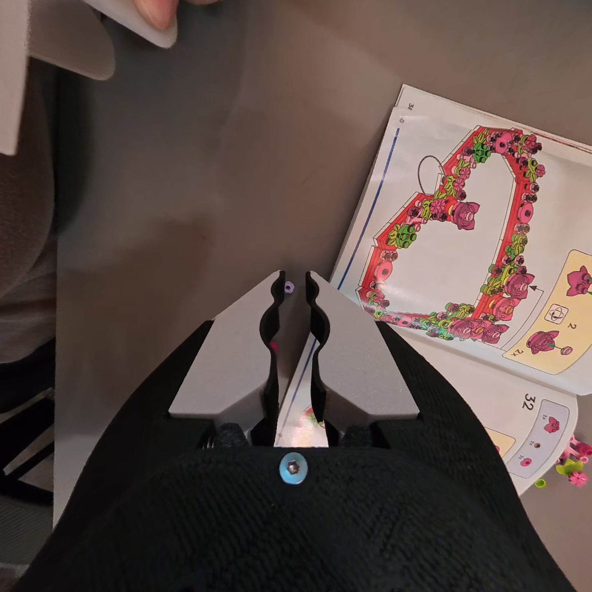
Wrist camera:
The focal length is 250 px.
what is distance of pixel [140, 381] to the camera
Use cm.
Close to 18.8 centimeters.
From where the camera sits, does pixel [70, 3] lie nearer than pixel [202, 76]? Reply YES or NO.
YES.
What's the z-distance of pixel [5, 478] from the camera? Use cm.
The camera is 26.4 centimeters from pixel [5, 478].
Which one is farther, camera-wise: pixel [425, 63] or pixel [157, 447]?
pixel [425, 63]
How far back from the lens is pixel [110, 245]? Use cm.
Pixel [110, 245] sits about 17.0 centimeters away.
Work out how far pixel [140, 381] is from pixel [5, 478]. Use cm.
About 24.4 centimeters, straight-line.
